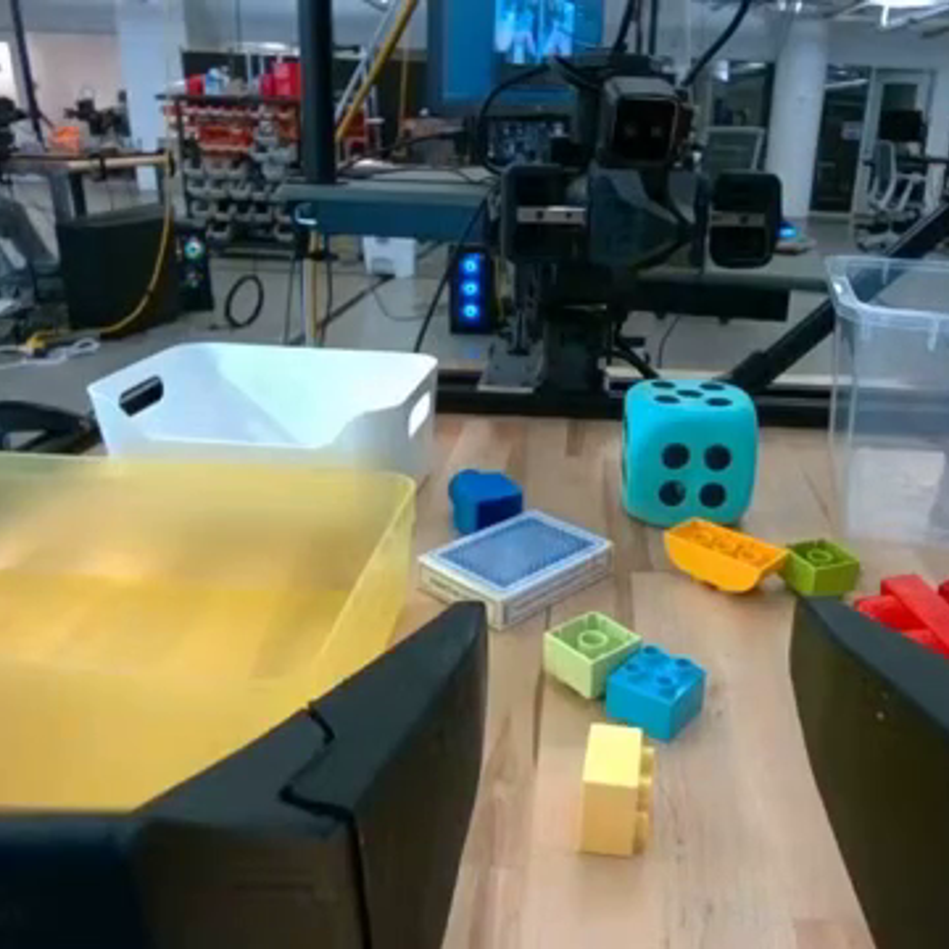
- left or right from the jaws to the yellow bin at (x=64, y=618): Left.
- claw alignment to the blue block at (x=655, y=686): Right 2.4 cm, down 14.8 cm.
- jaw tip to the teal die at (x=689, y=420) distance: 42.3 cm.
- the blue block at (x=655, y=686) forward separation from the jaw tips along the approach axis: 21.2 cm.
